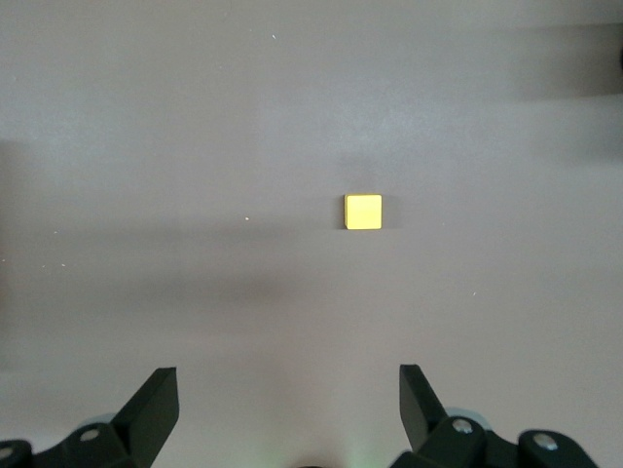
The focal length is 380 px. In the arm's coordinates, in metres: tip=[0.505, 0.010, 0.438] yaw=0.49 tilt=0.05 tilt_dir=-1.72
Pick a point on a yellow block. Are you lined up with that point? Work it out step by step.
Yellow block: at (362, 207)
Where the gripper would land: (313, 228)
Gap right in the image ≈ 0.073 m
Gap up in the image ≈ 0.038 m
Image right, in the arm's axes = (cos(yaw), sin(yaw)) = (cos(0.49), sin(0.49)) = (0.882, 0.471)
Image up, in the arm's axes = (-sin(yaw), cos(yaw)) = (-0.471, 0.882)
Move = gap right * image right + gap up * image up = 0.073 * (0.882, 0.471) + 0.038 * (-0.471, 0.882) = (0.046, 0.068) m
New position = tip + move = (0.505, 0.010) + (0.046, 0.068) = (0.551, 0.078) m
Length of the move = sqrt(0.046^2 + 0.068^2) = 0.082 m
Lined up (within 0.02 m)? 0.082 >= 0.02, so no
